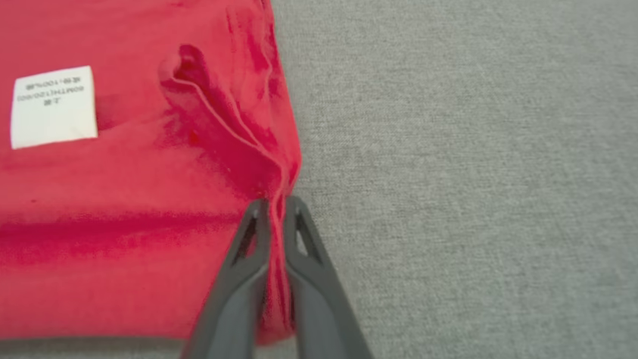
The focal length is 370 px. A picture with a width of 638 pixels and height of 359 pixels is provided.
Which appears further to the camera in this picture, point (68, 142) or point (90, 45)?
point (90, 45)

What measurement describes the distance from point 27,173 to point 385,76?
15.6 centimetres

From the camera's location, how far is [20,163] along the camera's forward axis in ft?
0.392

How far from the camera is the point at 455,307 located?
0.129 metres

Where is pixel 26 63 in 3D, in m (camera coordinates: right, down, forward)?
(-0.134, -0.054, 0.153)

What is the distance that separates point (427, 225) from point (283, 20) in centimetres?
13.0

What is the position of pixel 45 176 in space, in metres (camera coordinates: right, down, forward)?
(-0.095, -0.001, 0.118)

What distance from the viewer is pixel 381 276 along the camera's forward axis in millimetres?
131

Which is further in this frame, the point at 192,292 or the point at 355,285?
the point at 355,285

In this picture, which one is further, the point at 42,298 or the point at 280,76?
the point at 280,76

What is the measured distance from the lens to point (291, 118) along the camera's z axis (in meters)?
0.150

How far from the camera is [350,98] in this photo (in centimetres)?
17.2

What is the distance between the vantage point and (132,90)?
151mm

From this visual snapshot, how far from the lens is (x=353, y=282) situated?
0.420 feet

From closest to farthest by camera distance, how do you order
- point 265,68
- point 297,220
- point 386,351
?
point 297,220 < point 386,351 < point 265,68

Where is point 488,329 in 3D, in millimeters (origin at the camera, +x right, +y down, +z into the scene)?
(53, 48, 127)

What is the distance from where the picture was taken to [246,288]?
73 millimetres

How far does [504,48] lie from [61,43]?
0.223m

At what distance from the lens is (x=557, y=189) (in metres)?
0.158

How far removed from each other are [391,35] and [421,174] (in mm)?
88

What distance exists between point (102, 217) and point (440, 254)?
4.51 inches

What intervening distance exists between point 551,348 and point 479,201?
5.2 cm

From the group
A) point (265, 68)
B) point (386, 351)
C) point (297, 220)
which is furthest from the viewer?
point (265, 68)
